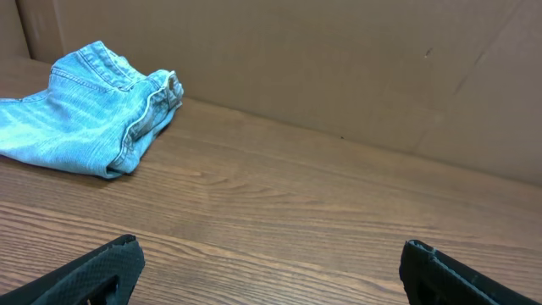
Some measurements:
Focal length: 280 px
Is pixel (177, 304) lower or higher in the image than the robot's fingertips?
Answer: Lower
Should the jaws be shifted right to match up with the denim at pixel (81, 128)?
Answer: No
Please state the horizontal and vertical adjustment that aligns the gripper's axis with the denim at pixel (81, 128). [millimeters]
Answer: Left by 253 millimeters, down by 58 millimeters
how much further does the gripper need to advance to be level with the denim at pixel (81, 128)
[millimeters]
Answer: Roughly 269 millimeters
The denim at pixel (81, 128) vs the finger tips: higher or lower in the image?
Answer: Higher
